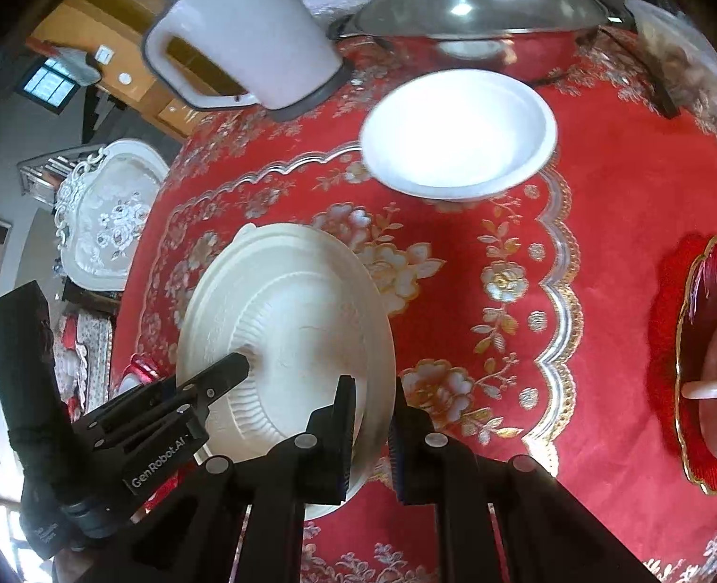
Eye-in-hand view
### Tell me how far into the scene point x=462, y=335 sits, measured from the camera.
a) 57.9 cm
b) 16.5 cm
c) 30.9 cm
b) 16.5 cm

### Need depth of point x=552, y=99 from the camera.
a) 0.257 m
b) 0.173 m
b) 0.173 m

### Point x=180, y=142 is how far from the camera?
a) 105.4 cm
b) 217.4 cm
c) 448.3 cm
a) 105.4 cm

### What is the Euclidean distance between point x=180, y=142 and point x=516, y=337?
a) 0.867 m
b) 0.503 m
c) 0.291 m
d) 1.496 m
d) 1.496 m

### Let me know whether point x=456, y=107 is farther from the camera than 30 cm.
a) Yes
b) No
b) No

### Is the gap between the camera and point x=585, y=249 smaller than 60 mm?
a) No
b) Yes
a) No

